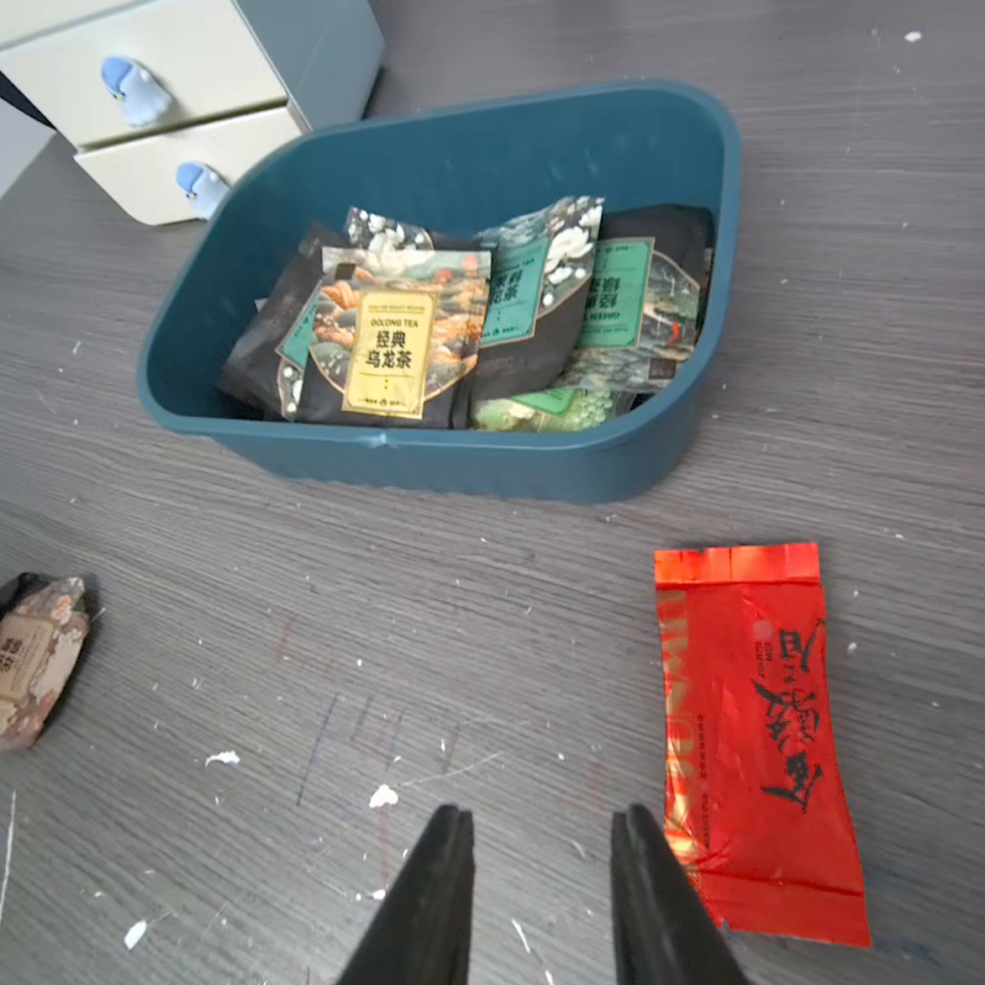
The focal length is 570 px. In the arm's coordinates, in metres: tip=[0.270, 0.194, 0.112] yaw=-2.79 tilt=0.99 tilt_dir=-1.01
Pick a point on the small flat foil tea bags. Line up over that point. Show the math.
Small flat foil tea bags: pixel (394, 350)
Going straight down, the gripper lands at: (647, 833)
Error right in the image ≈ -0.086 m
Error up in the image ≈ 0.164 m
Image right, in the arm's axes = (cos(yaw), sin(yaw)) = (cos(-2.79), sin(-2.79)) = (-0.939, -0.344)
Image up, in the arm's axes = (-sin(yaw), cos(yaw)) = (0.344, -0.939)
Move = error right × image right + error up × image up = -0.086 × (-0.939, -0.344) + 0.164 × (0.344, -0.939) = (0.137, -0.124) m
Target = tip + move = (0.270, 0.194) + (0.137, -0.124) = (0.407, 0.070) m
Distance to move = √(0.137² + (-0.124)²) = 0.185 m
Lined up already (within 0.02 m)? 0.185 ≥ 0.02, so no
